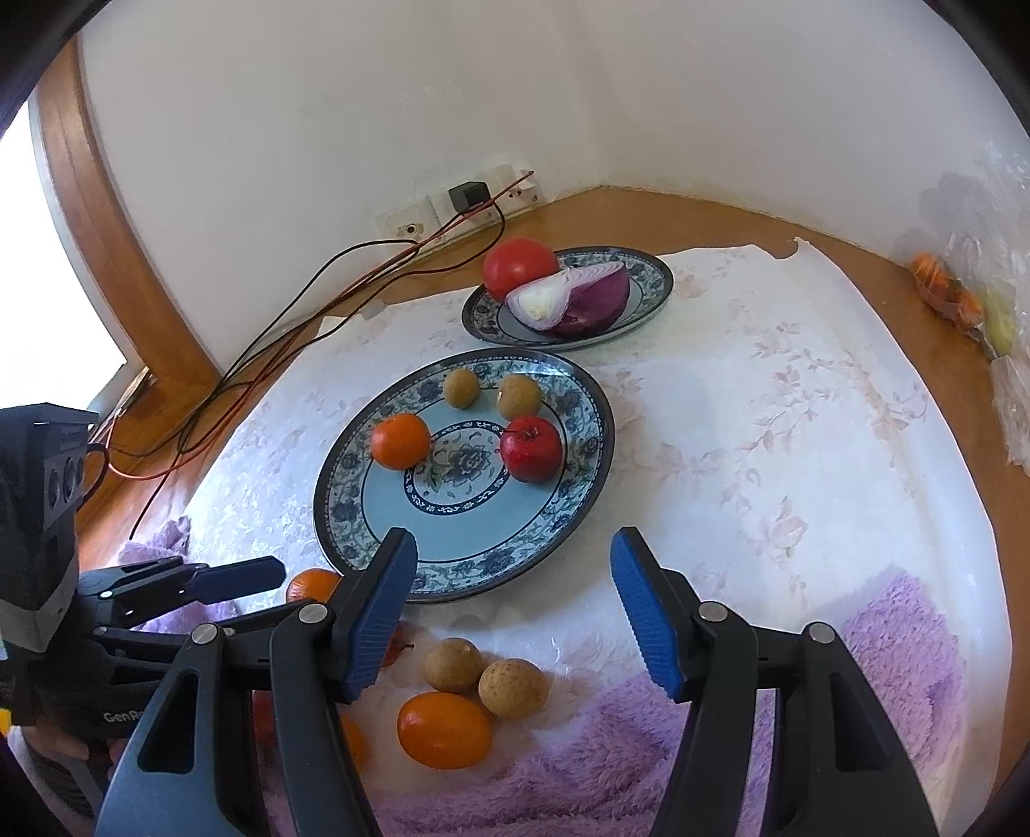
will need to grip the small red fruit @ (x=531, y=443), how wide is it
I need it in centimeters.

Probably around 2.9 cm.

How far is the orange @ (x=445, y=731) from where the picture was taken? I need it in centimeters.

Roughly 10.4 cm.

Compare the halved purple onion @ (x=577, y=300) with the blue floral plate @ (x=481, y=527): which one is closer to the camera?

That's the blue floral plate.

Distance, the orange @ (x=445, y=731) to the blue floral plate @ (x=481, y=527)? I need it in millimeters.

About 99 mm.

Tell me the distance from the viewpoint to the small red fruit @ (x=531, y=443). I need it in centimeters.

About 18.1 cm from the camera.

